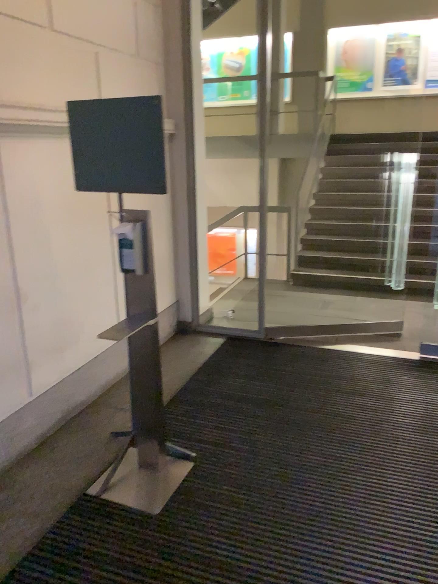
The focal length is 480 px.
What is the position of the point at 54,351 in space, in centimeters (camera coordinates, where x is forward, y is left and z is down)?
(281, 95, 38)

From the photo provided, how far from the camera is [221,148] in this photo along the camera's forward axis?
4.19m

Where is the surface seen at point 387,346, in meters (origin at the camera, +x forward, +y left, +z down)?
(4.04, -1.41, 0.51)

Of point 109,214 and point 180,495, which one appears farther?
point 109,214

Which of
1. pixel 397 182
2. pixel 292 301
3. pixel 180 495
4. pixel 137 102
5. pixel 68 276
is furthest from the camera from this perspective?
pixel 292 301

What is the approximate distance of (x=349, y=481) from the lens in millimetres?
2396

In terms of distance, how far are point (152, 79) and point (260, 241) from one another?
1.50 metres

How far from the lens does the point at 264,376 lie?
3.54m

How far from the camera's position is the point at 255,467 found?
2.52m

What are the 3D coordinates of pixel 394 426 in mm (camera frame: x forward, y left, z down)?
(2855, -1040, 830)

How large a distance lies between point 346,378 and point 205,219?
195cm

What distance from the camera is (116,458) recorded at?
2541mm

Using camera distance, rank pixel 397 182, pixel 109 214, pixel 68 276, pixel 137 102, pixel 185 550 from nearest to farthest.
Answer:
pixel 185 550, pixel 137 102, pixel 68 276, pixel 109 214, pixel 397 182

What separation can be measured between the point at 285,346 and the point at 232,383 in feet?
2.54

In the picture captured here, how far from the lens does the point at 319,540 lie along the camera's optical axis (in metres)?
2.04

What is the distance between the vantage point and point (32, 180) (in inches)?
98.4

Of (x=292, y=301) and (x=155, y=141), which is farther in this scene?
(x=292, y=301)

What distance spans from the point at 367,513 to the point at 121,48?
3088 mm

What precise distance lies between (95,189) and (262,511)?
5.45 feet

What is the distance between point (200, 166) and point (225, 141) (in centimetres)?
32

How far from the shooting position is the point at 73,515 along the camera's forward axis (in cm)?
219

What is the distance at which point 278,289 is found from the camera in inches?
183

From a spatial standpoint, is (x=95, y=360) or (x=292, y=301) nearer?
(x=95, y=360)
